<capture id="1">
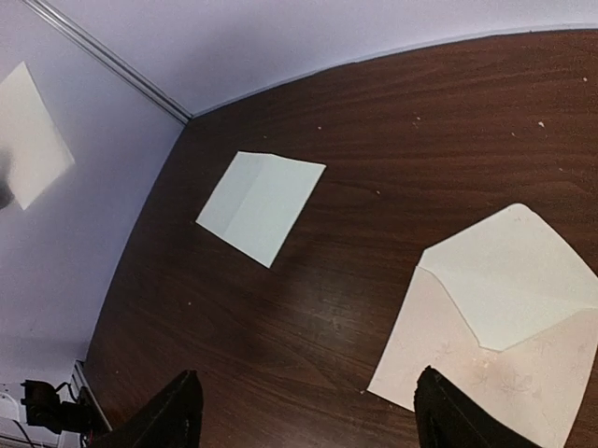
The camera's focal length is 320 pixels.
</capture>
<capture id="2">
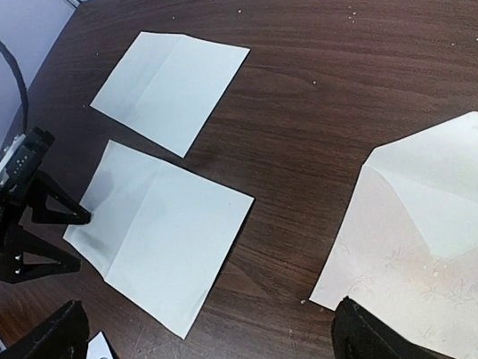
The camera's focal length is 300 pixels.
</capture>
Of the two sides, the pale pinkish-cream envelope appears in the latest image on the right.
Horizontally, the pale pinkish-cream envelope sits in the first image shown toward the right.
